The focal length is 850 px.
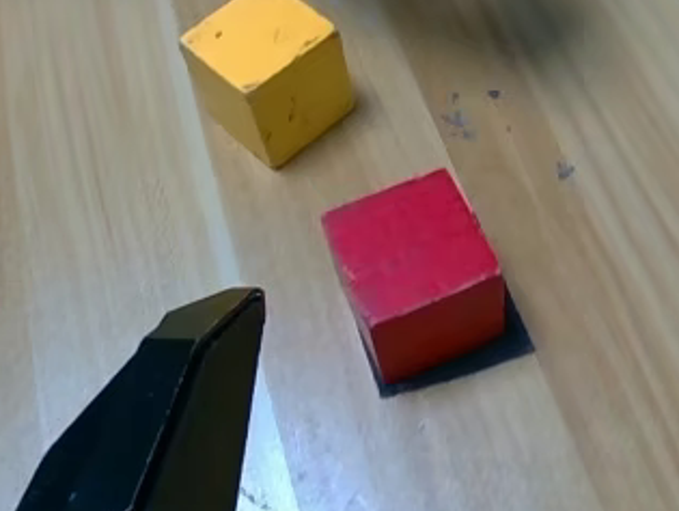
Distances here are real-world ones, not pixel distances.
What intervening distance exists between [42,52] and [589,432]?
273 millimetres

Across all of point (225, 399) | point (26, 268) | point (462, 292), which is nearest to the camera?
point (225, 399)

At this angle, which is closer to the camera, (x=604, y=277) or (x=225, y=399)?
(x=225, y=399)

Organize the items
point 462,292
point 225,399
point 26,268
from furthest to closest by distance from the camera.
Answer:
1. point 26,268
2. point 462,292
3. point 225,399

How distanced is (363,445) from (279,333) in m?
0.049

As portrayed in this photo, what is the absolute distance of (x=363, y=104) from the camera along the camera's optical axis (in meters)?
0.328

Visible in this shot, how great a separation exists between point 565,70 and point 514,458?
15.7 cm

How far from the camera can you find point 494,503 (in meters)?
0.236

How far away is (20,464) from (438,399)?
0.421 feet

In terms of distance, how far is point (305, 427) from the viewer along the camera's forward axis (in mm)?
259

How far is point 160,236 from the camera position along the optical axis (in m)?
0.309

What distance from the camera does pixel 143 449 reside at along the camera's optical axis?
8.8 cm

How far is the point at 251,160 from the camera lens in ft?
1.057

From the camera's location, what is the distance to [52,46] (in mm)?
374

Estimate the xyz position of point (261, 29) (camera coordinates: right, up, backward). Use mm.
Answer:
(-26, 77, -297)

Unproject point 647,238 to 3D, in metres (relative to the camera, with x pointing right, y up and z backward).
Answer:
(0.103, 0.006, -0.275)

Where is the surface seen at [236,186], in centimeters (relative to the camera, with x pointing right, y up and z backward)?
(-3.7, 2.5, -31.6)

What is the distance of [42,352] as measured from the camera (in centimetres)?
29.0

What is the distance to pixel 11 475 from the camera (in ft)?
0.871

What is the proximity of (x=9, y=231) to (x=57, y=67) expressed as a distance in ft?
0.270

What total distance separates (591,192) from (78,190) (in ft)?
0.615
